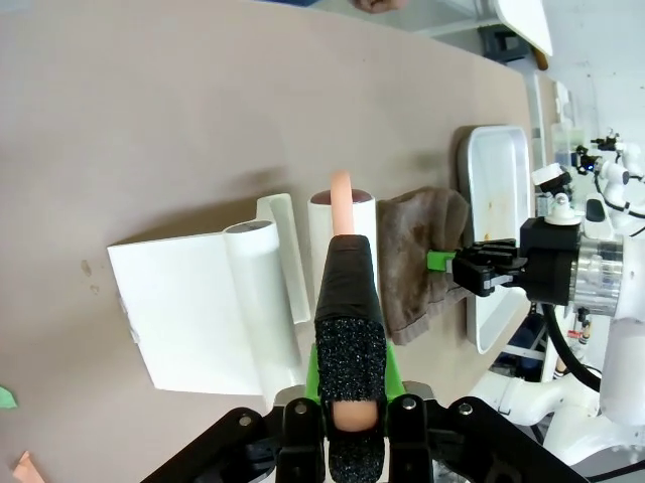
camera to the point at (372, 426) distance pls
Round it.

4in

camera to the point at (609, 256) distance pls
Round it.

10in

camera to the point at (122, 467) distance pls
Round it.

8in

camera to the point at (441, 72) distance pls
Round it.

17in

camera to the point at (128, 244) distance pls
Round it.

8in

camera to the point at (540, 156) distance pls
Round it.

58in

